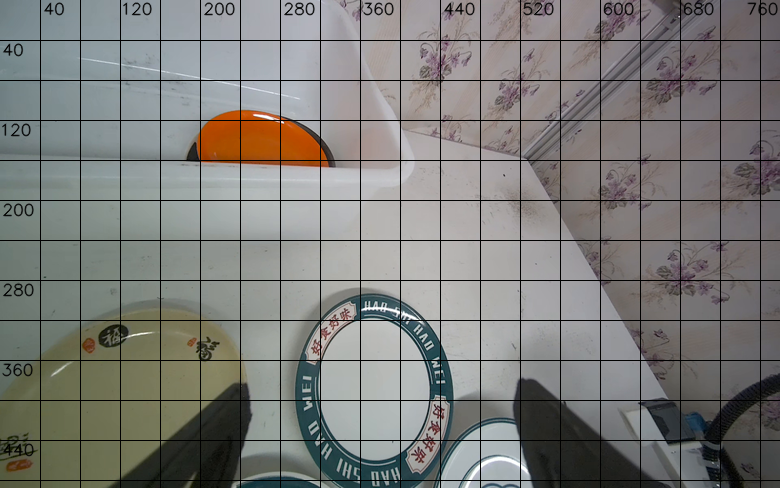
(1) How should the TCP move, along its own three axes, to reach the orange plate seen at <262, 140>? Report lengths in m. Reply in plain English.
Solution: It needs 0.165m left, 0.035m up and 0.321m forward.
